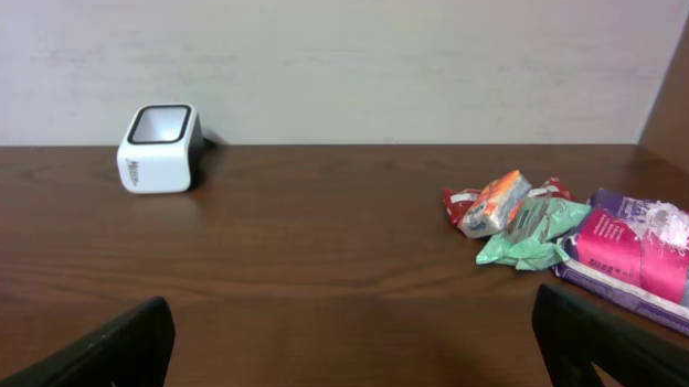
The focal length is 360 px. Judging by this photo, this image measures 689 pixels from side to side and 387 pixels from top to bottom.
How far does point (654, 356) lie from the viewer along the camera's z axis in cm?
5.9

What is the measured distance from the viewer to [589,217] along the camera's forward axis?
34.0 centimetres

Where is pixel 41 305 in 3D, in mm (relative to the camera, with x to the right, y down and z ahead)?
(-265, 99, 310)

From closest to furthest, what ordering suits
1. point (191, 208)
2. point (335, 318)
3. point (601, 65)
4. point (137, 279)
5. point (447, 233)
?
point (335, 318) → point (137, 279) → point (447, 233) → point (191, 208) → point (601, 65)

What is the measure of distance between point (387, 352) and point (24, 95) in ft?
2.203

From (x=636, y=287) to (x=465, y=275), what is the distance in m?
0.134

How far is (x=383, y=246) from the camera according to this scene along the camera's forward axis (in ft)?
1.252

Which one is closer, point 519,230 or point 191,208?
point 519,230

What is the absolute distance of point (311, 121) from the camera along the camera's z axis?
591 mm

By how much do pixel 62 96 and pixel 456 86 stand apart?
2.056 feet

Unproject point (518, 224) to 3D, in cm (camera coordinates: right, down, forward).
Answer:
(17.4, 3.1, 35.6)

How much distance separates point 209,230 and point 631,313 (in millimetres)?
413

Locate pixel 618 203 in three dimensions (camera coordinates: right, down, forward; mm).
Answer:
(277, 10, 357)

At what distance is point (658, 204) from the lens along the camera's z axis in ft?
1.097

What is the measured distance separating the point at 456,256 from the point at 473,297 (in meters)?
0.055

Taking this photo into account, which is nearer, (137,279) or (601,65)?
(137,279)

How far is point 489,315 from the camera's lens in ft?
0.992

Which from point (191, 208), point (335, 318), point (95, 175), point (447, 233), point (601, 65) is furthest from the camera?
point (601, 65)

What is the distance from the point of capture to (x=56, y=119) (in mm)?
582

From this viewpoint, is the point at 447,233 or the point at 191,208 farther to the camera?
the point at 191,208

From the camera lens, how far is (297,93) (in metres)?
0.568

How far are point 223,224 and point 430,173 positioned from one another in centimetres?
29.3

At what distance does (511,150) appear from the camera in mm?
598
